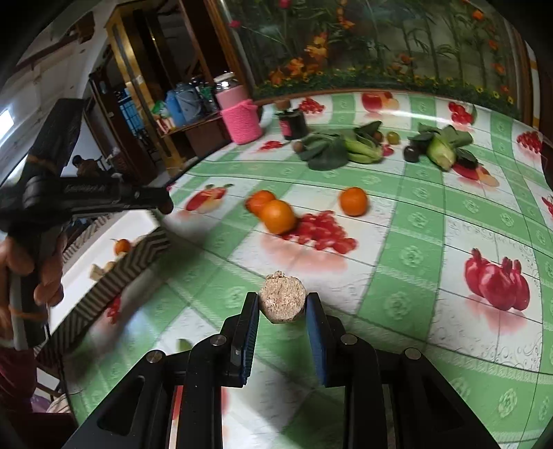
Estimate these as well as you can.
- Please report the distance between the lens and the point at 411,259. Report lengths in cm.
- 15.8 cm
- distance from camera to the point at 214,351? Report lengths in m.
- 0.072 m
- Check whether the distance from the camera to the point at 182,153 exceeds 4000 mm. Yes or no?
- no
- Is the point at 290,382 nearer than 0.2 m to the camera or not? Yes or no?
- yes
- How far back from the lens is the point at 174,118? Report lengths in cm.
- 145.0 cm
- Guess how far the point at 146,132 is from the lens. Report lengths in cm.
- 323.6 cm
